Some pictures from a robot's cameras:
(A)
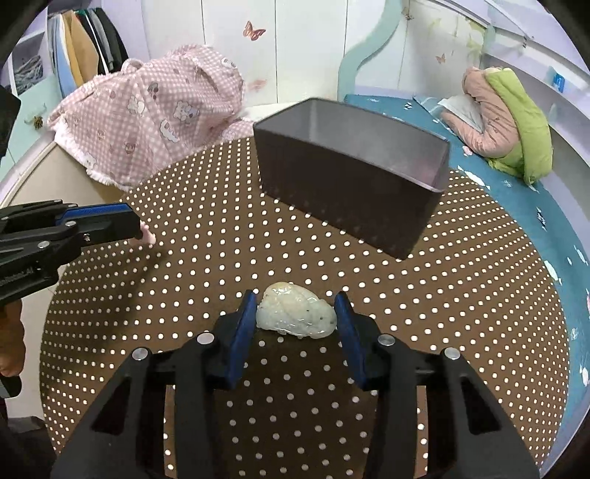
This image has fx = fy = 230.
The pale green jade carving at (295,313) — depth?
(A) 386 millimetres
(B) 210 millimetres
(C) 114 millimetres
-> (C)
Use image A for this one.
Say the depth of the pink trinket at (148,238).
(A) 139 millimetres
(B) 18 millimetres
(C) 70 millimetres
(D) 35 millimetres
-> (A)
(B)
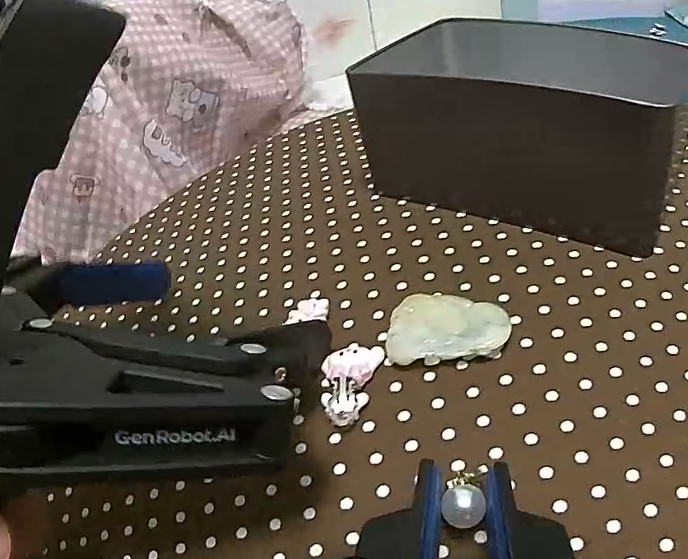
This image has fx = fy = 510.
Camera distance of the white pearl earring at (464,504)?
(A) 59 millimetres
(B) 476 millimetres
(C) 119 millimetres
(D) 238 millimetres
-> (C)
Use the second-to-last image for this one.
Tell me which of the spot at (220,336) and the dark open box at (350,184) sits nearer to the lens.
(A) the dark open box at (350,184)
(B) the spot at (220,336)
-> (B)
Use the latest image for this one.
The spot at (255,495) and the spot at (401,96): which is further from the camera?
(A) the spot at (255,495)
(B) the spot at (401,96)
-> (B)
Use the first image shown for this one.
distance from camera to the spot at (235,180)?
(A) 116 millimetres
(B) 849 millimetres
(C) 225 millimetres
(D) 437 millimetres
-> (C)
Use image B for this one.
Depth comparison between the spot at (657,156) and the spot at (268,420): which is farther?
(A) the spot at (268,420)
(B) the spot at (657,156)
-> (B)
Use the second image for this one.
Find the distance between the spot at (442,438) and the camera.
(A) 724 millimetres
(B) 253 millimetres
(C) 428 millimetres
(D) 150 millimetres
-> (D)
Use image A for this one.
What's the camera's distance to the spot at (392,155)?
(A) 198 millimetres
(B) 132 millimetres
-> (A)
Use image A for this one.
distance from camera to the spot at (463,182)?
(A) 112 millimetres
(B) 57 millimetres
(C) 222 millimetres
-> (C)
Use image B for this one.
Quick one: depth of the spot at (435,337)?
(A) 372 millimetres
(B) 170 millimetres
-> (B)
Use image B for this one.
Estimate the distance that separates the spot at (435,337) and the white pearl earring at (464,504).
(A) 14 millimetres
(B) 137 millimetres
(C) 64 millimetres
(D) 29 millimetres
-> (C)
